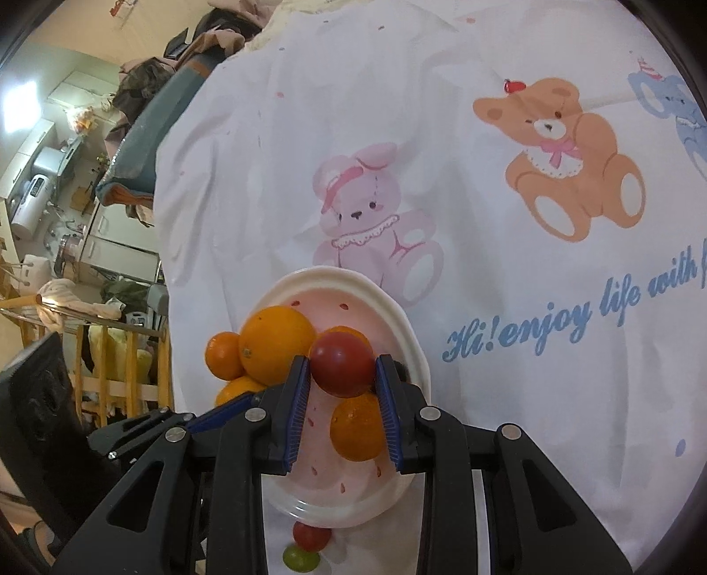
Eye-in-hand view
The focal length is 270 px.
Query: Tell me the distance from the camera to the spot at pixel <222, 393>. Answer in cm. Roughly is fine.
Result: 19 centimetres.
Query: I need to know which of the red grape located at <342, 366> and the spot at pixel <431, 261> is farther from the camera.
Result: The spot at pixel <431, 261>.
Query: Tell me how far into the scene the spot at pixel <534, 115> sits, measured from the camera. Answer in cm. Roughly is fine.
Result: 12 centimetres.
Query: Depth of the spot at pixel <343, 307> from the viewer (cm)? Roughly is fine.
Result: 20 centimetres.
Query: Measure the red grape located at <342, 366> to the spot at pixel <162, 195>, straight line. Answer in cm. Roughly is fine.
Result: 43 centimetres.
